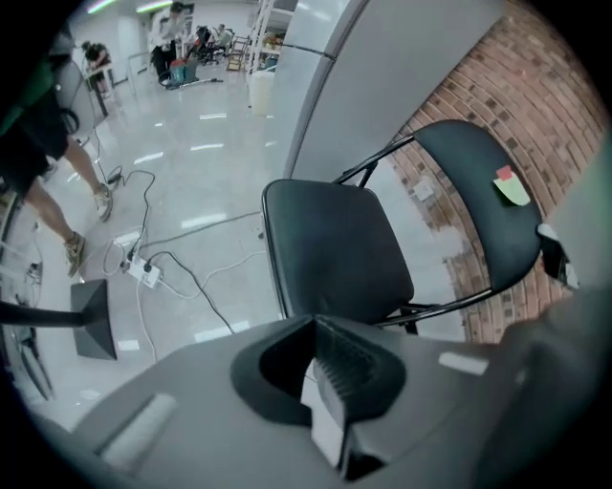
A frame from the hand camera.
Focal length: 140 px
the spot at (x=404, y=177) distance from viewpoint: 67.1cm
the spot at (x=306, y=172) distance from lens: 70.4cm
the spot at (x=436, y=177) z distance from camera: 51.8cm
